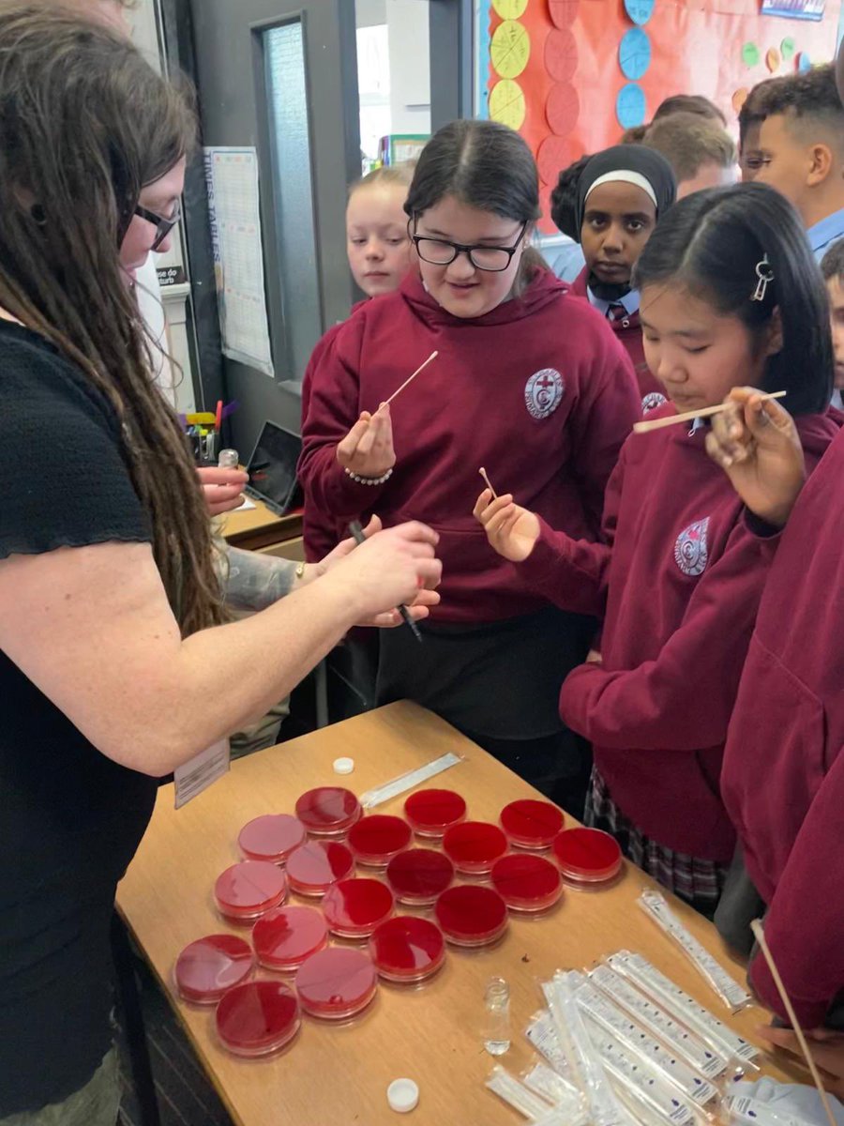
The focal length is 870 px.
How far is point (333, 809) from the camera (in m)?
1.225
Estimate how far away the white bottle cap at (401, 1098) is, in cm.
85.0
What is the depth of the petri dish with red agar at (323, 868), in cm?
112.8
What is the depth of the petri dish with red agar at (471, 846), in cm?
115.8
